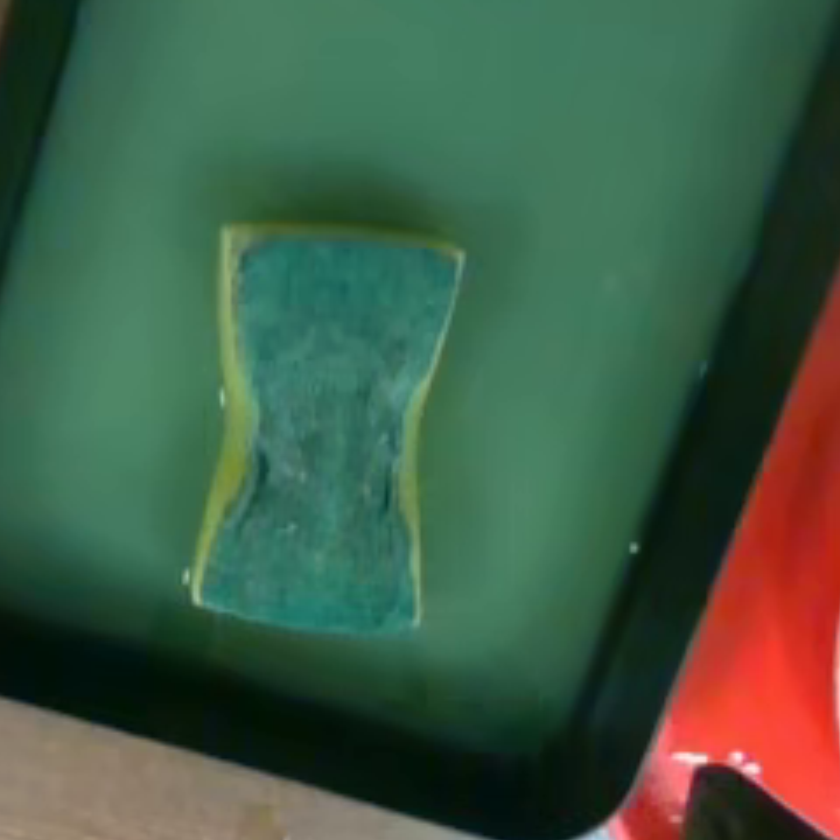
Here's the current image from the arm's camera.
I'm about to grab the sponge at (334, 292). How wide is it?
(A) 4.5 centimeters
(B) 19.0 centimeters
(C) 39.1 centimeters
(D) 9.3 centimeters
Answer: A
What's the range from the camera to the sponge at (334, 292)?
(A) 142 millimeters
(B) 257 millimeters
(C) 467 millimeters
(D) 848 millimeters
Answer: B
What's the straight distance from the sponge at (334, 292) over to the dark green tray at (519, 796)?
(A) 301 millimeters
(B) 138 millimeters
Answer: B
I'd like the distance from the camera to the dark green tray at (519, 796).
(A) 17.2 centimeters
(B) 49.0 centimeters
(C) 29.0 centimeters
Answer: C
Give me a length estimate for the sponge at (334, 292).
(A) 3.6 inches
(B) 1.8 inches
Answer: A
